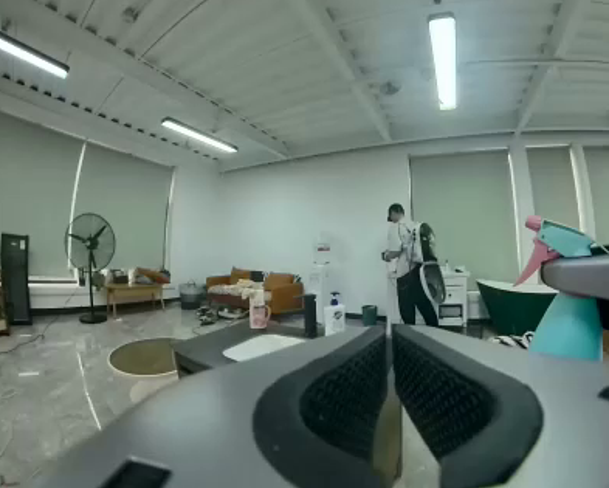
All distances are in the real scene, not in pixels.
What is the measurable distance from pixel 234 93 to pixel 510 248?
13.383 ft

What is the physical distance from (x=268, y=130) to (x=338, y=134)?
1.086m

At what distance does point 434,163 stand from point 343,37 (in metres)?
2.216

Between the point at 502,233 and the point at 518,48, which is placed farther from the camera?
the point at 502,233

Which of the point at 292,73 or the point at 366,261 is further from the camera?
the point at 366,261

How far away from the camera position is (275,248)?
4.204 m

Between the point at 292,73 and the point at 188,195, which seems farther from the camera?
the point at 188,195

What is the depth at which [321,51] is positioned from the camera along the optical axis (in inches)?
66.71

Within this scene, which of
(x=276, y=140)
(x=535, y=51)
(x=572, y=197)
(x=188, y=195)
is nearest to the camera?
(x=535, y=51)

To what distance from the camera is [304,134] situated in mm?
3443

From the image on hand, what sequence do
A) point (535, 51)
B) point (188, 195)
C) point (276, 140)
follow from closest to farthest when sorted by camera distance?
1. point (535, 51)
2. point (276, 140)
3. point (188, 195)

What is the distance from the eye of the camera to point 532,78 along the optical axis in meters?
1.229

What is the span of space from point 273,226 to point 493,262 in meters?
3.554

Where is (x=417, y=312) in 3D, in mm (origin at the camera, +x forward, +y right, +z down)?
(2367, 1197, 799)

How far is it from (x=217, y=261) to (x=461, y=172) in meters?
4.769

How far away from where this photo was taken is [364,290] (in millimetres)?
3345

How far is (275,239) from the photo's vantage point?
4211mm

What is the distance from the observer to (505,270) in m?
2.389

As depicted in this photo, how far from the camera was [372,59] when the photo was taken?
167.2cm

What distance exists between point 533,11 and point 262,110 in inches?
122.38

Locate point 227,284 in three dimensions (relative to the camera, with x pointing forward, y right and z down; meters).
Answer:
(4.408, -1.401, 0.731)

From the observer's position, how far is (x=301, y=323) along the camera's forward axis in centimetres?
338.5

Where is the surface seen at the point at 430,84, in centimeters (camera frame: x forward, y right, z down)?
(183.7, 123.1, -168.5)
